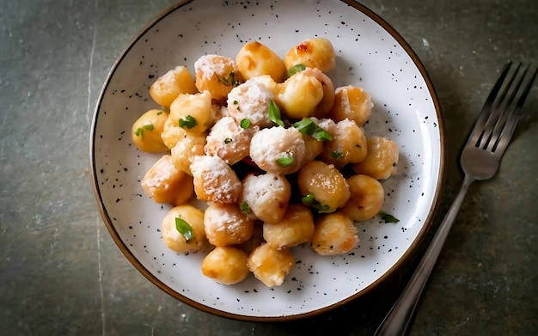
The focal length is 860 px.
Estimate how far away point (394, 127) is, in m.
0.54
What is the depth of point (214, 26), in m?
0.55
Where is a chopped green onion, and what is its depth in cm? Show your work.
Location: (312, 130)
Endpoints: (296, 122), (332, 139)
Apparent span = sqrt((332 - 296)**2 + (139 - 122)**2) = 40 px
Physical span ~ 2.2 cm
Distance = focal length * physical span / apparent span = 860 * 2.2 / 40 = 47.3 cm
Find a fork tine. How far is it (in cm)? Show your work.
Location: (487, 108)
Endpoints: (473, 144), (510, 61)
Apparent span = sqrt((510 - 473)**2 + (144 - 61)**2) = 91 px
Physical span ~ 5.8 cm
Distance = focal length * physical span / apparent span = 860 * 5.8 / 91 = 54.8 cm
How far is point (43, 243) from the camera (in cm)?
56.6
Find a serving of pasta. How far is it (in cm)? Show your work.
Location: (263, 158)
Endpoints: (134, 143), (397, 166)
Apparent span = sqrt((397 - 134)**2 + (166 - 143)**2) = 264 px
Physical span ~ 15.5 cm
Distance = focal length * physical span / apparent span = 860 * 15.5 / 264 = 50.5 cm
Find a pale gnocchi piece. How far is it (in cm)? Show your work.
Location: (278, 149)
Endpoints: (250, 146), (305, 153)
Apparent span = sqrt((305 - 250)**2 + (153 - 146)**2) = 55 px
Physical span ~ 3.1 cm
Distance = focal length * physical span / apparent span = 860 * 3.1 / 55 = 48.5 cm
